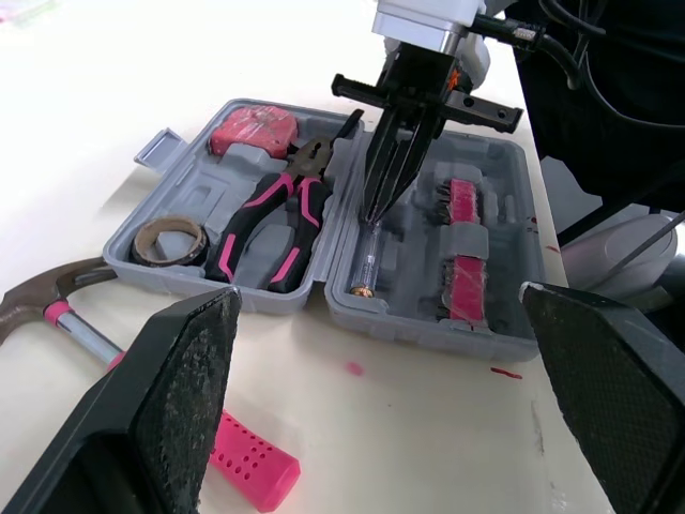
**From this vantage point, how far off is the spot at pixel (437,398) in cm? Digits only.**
20

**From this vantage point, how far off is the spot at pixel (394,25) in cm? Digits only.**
18

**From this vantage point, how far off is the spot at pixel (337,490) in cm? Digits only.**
17

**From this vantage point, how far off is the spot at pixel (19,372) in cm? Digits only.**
20

